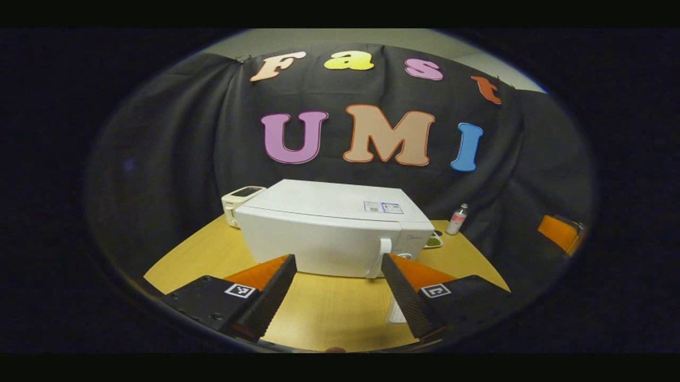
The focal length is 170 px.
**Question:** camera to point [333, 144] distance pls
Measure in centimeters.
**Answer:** Roughly 66.8 cm.

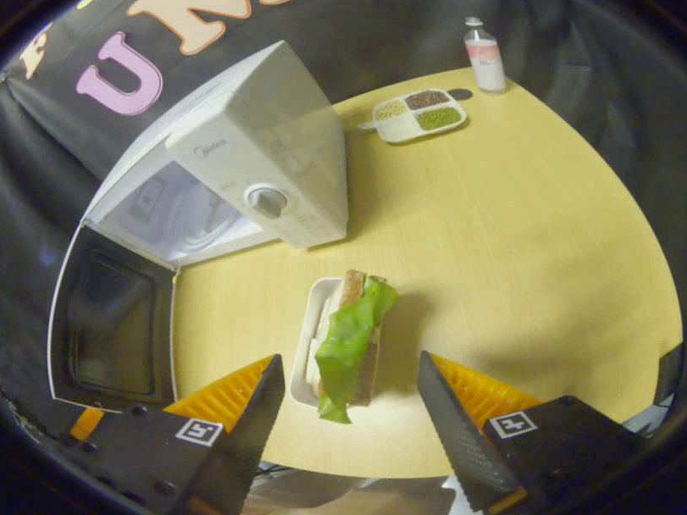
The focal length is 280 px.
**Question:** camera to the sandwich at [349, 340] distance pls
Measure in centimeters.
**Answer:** Roughly 16.4 cm.

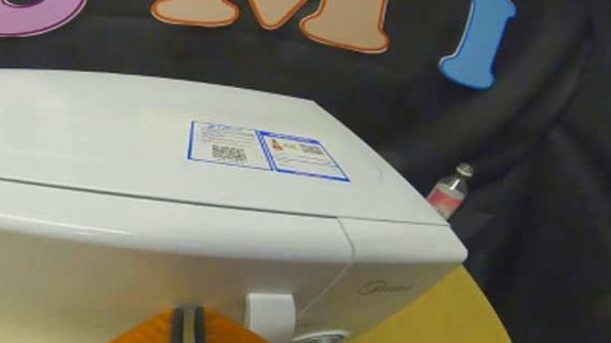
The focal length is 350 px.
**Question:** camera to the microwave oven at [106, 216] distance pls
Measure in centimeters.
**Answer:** Roughly 9.8 cm.

